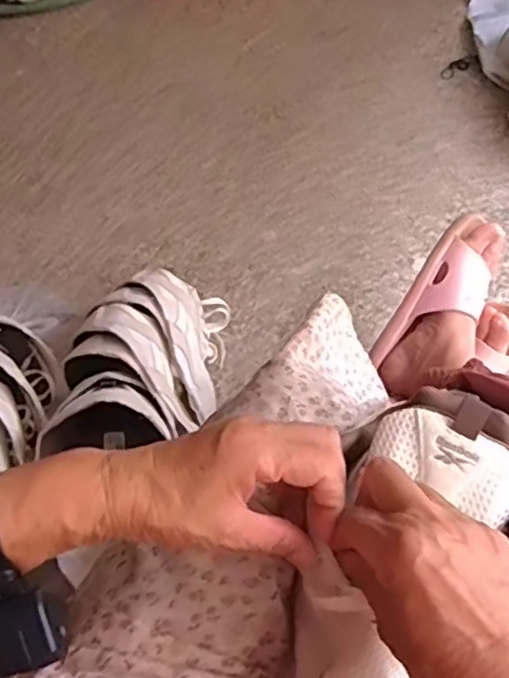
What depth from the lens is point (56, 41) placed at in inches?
56.11

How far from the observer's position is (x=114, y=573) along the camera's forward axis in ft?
1.361

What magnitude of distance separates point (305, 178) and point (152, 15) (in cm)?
60.8

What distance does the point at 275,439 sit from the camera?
34.4 centimetres

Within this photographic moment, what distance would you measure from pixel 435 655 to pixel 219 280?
814 mm

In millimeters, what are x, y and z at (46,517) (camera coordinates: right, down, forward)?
(-101, 87, 329)

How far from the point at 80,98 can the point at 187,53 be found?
0.249 m

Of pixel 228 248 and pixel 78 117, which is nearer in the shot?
pixel 228 248

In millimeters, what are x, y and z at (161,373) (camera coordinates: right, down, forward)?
(-115, 43, 835)

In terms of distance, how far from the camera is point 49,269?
1.078 meters

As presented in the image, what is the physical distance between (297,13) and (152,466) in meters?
1.364

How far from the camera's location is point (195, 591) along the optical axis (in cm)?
39.5

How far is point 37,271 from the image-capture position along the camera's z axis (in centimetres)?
107.7

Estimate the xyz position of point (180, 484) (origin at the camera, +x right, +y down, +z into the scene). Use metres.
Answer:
(-0.037, 0.073, 0.339)

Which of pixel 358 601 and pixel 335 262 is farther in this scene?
pixel 335 262

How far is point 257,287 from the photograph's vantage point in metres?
1.044

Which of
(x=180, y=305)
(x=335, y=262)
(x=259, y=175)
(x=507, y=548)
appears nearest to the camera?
(x=507, y=548)

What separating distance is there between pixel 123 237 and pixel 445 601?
91.5 centimetres

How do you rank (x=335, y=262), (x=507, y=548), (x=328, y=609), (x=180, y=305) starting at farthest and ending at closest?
(x=335, y=262), (x=180, y=305), (x=328, y=609), (x=507, y=548)

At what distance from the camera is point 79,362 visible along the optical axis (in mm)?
841

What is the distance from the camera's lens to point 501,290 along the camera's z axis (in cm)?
102.1

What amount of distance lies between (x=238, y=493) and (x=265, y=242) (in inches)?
31.00

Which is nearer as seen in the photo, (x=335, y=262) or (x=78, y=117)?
(x=335, y=262)
